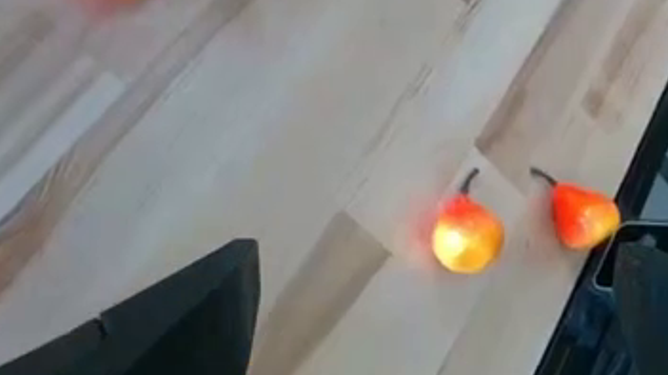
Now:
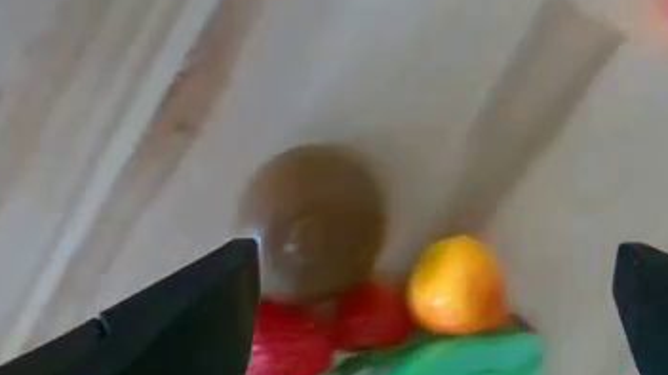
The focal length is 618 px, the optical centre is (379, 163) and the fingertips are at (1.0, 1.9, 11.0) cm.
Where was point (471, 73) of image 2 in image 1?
[273, 266]
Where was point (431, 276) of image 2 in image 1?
out of view
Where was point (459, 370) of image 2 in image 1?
out of view
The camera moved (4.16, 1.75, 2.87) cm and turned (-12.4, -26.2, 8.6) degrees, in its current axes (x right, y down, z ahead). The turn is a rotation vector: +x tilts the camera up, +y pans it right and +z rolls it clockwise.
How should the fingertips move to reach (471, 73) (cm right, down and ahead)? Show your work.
Match in image 1: (273, 266)
Lens distortion: small
Corrected for the turn = (273, 266) rotated by (12.4, 26.2, -8.6) degrees = (568, 123)
Shift in x = 568 - 471 = 97 px
Pixels from centre = 568 - 379 = 189 px
Depth = (focal length * move right - pixels from centre * move ahead) / shift = (618 * 4.16 - 189 * 2.87) / 97 = (2570.88 - 542.43) / 97 = 2028.45 / 97 = 20.9 cm
Right of the camera = (x - centre x) * depth / focal length = (471 - 379) * 20.9 / 618 = 3.1 cm
Down from the camera = (y - centre y) * depth / focal length = (73 - 163) * 20.9 / 618 = -3.0 cm
Offset = (right, down, depth) - fingertips = (3.1, -3.0, 20.9) - (1.0, 1.9, 11.0) = (2.1, -4.9, 9.9) cm
Between the fingers? no
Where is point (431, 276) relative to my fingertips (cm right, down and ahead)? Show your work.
Match in image 1: out of view, so can't triangulate
Depth ≈ 19.1 cm
Right of the camera = (x - centre x) * depth / focal length = (431 - 379) * 19.1 / 618 = 1.6 cm
Down from the camera = (y - centre y) * depth / focal length = (276 - 163) * 19.1 / 618 = 3.5 cm
Offset = (right, down, depth) - fingertips = (1.6, 3.5, 19.1) - (1.0, 1.9, 11.0) = (0.6, 1.6, 8.1) cm
Between the fingers? no
